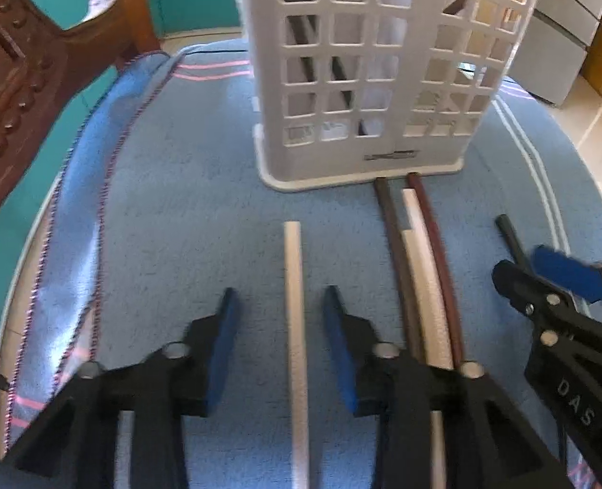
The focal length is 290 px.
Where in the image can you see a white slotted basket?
(368, 59)

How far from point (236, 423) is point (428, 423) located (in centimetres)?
9.4

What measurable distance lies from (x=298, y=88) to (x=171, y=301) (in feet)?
0.410

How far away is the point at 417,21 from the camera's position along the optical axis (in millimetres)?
92

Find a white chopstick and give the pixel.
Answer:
[294,322]

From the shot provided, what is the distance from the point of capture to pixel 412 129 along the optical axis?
0.155 meters

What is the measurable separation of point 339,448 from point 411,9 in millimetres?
194

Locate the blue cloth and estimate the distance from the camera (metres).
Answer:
(177, 212), 0.169 metres

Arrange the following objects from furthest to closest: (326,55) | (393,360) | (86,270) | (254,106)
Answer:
(254,106) → (86,270) → (326,55) → (393,360)

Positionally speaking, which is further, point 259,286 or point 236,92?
point 236,92

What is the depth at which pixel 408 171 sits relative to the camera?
18.1cm

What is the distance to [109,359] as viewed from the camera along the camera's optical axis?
127 millimetres

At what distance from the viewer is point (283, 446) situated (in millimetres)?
113

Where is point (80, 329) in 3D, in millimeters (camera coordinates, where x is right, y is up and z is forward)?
(-129, -53, 134)

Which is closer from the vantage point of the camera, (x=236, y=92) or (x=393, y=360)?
(x=393, y=360)

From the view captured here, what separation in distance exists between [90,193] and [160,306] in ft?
0.348

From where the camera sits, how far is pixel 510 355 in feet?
0.429

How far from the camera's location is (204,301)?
0.145 metres

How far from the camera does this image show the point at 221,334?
0.098 m

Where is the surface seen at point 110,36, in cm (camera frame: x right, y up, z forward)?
(-15.5, 17.0, 15.9)
